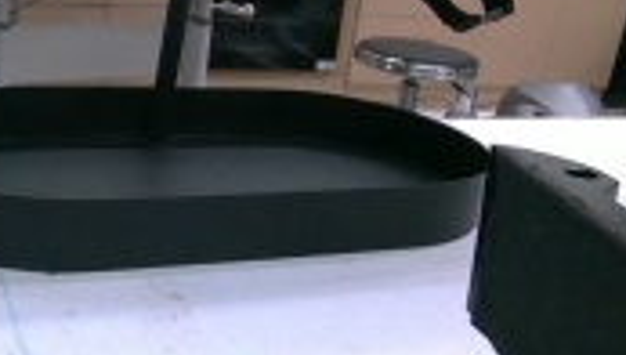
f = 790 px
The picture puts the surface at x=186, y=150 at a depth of 442 mm.
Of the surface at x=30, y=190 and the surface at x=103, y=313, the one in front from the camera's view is the surface at x=103, y=313.
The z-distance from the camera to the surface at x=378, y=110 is 480 mm.
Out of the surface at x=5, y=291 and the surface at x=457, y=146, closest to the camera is the surface at x=5, y=291.
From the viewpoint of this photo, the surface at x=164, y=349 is 253 mm away.
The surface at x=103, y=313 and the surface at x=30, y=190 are 112 mm apart.
